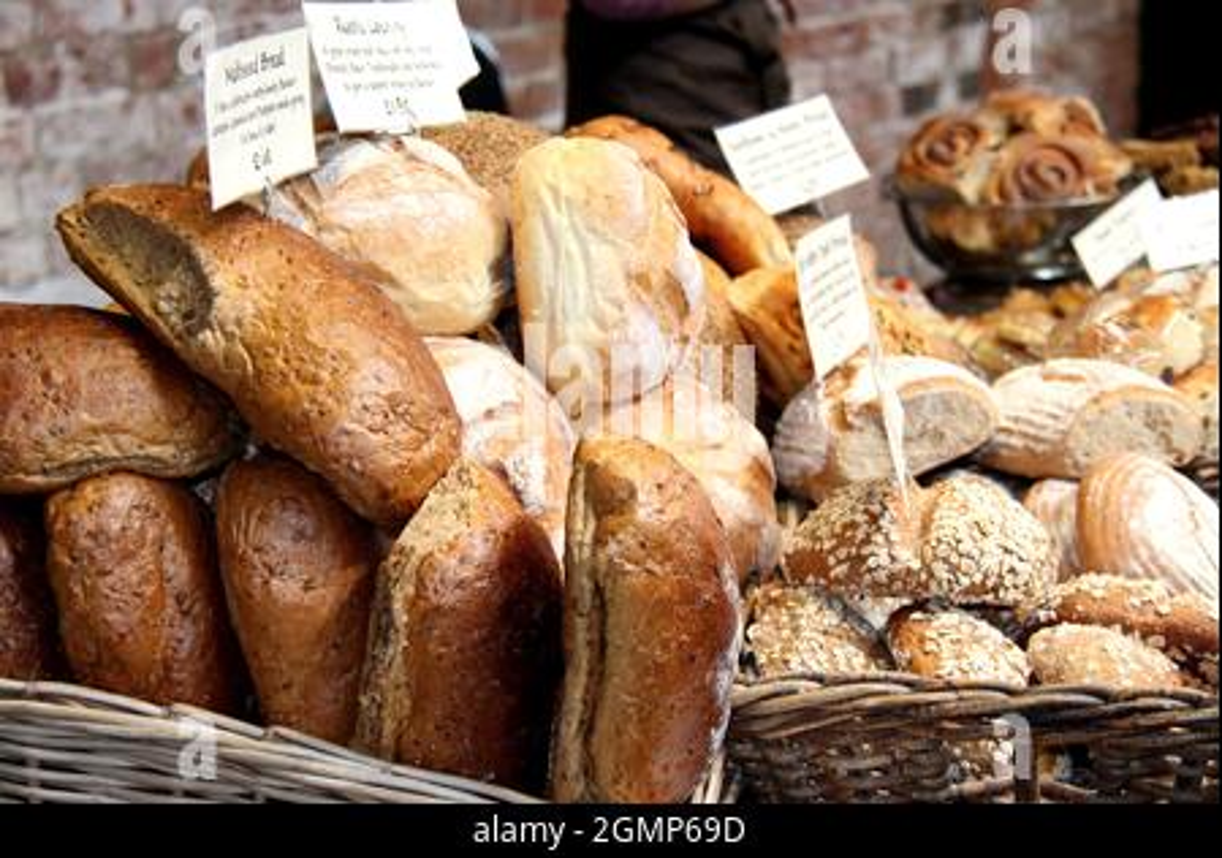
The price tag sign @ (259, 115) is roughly 0.2 feet across.
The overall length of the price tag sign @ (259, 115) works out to 0.3 feet.
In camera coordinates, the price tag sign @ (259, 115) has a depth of 5.5 feet.
